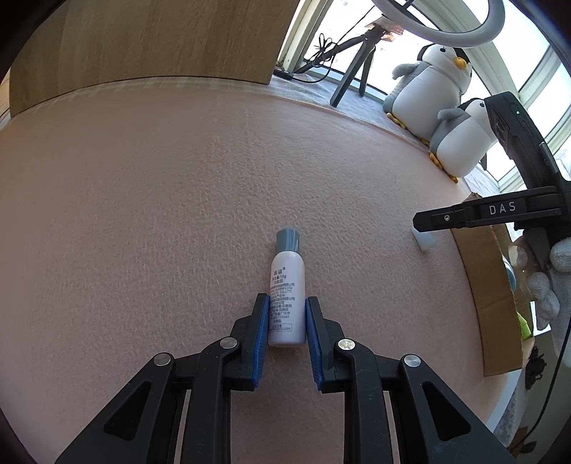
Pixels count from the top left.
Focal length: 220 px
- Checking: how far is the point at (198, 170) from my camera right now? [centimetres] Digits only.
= 16
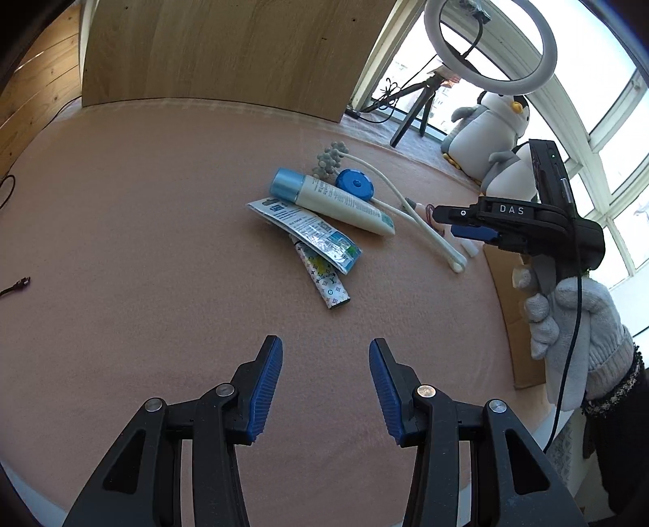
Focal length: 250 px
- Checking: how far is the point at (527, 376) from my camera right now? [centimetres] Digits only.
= 24
